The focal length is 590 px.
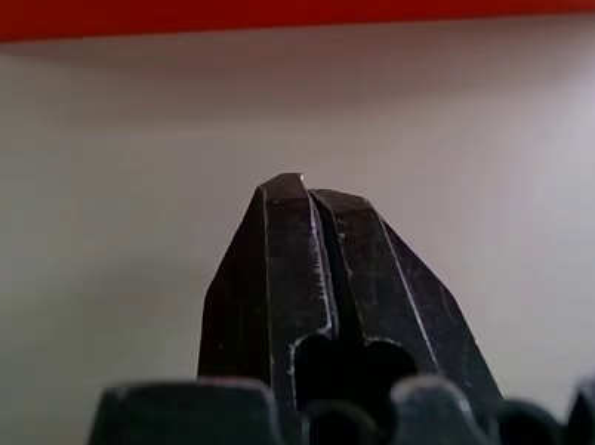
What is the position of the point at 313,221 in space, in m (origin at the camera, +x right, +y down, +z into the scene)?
(0.002, 0.000, 0.078)

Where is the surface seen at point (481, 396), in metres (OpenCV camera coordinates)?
(0.019, 0.018, 0.063)

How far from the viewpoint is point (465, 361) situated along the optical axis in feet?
0.210

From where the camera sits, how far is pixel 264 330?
2.50 inches

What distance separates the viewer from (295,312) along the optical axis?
0.065 metres

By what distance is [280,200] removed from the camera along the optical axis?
8.1 centimetres

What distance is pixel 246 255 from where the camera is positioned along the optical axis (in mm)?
74

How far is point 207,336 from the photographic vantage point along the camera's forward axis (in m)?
0.068

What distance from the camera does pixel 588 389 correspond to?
5.8 centimetres

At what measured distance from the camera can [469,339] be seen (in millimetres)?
67

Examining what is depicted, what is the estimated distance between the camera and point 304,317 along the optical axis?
65 millimetres

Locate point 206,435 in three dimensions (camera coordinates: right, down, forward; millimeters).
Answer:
(-8, 19, 53)
